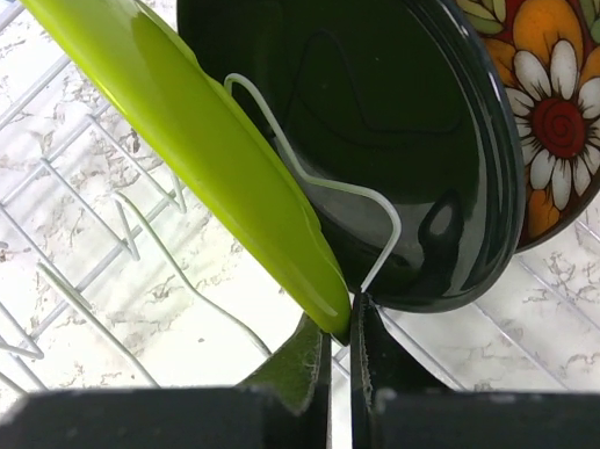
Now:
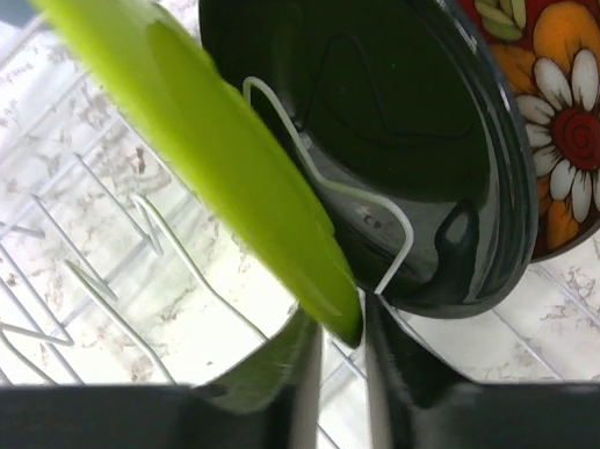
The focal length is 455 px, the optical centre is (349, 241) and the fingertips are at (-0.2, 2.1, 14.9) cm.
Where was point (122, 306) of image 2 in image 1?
[100, 308]
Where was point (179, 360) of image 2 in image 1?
[159, 361]
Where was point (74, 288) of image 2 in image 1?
[50, 292]
